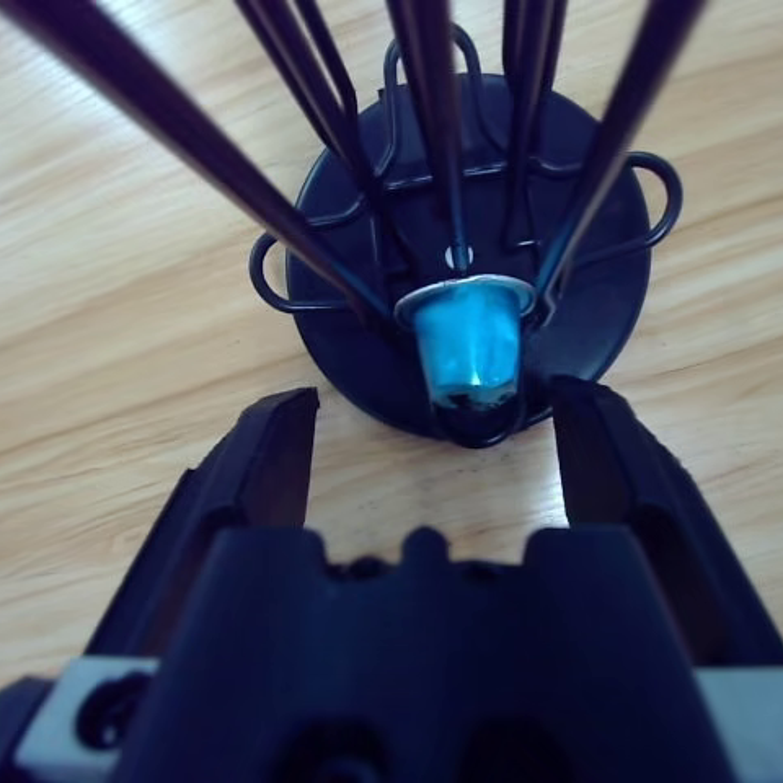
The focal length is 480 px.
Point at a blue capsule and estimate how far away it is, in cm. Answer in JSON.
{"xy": [465, 348], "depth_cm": 11.4}
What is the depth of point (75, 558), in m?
0.173
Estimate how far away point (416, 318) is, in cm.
12.0
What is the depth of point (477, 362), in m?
0.113
